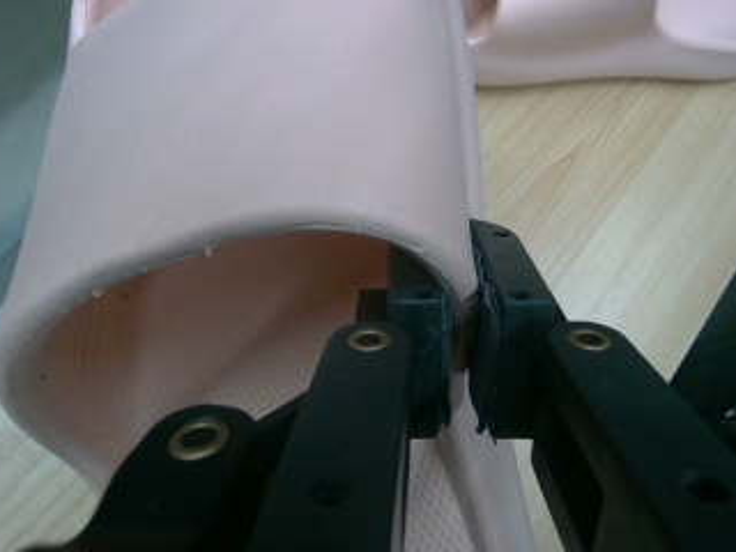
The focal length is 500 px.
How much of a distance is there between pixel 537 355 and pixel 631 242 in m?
0.239

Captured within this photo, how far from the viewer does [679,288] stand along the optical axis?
10.88 inches

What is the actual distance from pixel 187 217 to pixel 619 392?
7.3cm

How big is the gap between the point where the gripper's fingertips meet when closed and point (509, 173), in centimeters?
19.9

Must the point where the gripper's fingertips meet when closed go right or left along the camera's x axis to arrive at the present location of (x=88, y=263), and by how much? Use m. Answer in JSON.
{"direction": "left", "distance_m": 0.062}

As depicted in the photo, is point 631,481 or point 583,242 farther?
point 583,242

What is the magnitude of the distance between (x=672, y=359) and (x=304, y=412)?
274 mm

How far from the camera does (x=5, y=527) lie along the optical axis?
0.778 feet

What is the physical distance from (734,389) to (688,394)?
3.4 centimetres

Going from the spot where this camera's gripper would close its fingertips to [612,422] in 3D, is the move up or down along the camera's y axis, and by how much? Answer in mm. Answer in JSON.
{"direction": "down", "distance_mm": 22}

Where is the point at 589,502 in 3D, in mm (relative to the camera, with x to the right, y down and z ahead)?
(30, 31, 66)

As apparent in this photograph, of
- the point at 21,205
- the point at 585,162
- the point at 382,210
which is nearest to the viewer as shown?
the point at 382,210

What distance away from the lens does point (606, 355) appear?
0.070m

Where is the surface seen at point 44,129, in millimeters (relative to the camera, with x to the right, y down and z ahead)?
(-168, -76, 276)

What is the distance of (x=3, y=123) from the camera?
27.5cm

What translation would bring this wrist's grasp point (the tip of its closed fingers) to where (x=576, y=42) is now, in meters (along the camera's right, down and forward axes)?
(0.102, -0.127, 0.163)

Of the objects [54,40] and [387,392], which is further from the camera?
[54,40]

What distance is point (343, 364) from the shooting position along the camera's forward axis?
2.85 inches

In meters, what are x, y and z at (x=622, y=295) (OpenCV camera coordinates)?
(0.146, 0.011, 0.274)

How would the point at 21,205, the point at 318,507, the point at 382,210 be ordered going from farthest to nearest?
the point at 21,205 > the point at 382,210 > the point at 318,507

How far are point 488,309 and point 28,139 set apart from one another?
11.06 inches

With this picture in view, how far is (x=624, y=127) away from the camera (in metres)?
0.296

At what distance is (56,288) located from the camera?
91 mm

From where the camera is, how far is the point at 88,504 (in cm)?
24.0

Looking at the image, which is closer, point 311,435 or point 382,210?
point 311,435

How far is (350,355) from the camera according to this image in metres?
0.075

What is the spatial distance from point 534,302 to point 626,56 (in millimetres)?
275
